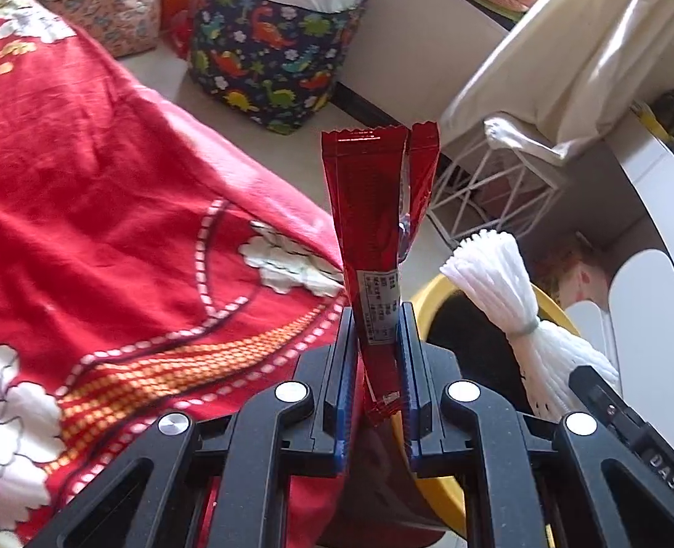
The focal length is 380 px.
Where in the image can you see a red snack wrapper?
(376, 220)

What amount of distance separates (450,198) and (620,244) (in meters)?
0.736

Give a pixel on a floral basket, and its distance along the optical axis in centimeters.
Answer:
[117,8], 82.9 centimeters

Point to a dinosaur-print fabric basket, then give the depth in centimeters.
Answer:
[275, 54], 90.5 centimeters

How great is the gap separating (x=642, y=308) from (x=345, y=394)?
2.393ft

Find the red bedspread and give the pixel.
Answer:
(34, 184)

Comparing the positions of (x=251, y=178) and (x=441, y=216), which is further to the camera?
(x=441, y=216)

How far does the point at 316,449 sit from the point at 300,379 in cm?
2.3

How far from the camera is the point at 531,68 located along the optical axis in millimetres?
915

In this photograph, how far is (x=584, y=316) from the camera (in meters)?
0.705

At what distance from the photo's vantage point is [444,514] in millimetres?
196

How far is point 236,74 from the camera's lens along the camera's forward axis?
38.71 inches

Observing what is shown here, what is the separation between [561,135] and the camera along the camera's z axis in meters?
0.928

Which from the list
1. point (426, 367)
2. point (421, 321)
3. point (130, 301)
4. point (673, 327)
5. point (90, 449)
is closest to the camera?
point (426, 367)

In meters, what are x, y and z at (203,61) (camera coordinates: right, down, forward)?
(-0.437, -0.646, 0.999)

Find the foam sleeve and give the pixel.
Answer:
(503,294)

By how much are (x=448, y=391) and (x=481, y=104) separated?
1176 millimetres

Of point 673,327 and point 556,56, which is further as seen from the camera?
point 556,56

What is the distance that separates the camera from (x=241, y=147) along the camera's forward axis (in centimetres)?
106.5

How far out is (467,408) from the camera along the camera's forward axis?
0.242 ft

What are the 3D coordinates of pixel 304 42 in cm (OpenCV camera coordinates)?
(-10.2, -61.7, 88.2)

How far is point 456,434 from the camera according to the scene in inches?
2.83
